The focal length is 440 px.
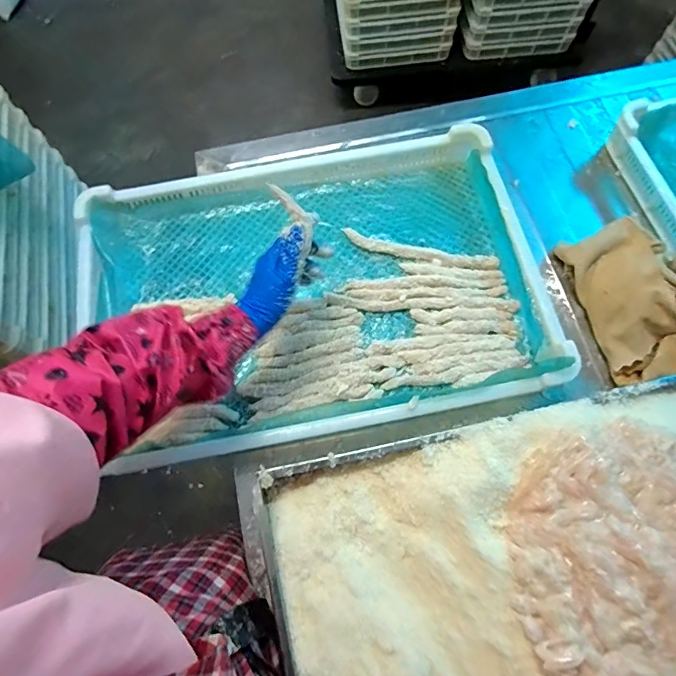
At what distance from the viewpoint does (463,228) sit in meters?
0.640

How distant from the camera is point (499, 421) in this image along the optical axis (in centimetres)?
46.3

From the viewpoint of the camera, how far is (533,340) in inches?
22.27

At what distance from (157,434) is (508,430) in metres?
0.402

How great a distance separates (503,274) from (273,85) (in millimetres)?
1760

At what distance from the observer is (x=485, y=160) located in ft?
2.050

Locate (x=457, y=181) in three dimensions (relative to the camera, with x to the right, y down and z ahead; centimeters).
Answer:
(18.1, -23.6, 66.5)

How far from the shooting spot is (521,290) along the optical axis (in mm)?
581

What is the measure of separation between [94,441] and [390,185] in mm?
527

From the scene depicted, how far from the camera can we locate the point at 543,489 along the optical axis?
430 mm

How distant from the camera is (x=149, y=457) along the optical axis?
50.1 centimetres

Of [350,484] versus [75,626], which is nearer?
[75,626]

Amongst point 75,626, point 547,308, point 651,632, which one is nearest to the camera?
point 75,626

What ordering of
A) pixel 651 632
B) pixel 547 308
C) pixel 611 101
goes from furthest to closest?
1. pixel 611 101
2. pixel 547 308
3. pixel 651 632

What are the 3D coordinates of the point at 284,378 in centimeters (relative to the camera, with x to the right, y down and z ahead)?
(-6.7, 5.1, 55.1)

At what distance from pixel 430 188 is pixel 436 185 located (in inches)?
0.48

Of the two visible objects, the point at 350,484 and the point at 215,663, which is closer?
the point at 215,663

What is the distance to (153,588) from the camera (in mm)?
409

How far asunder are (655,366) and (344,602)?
452 millimetres

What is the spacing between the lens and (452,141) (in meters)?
0.647

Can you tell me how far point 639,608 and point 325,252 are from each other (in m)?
0.446

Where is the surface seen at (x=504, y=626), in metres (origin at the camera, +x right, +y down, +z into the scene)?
(0.152, 0.263, 0.401)

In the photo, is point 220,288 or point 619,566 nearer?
point 619,566
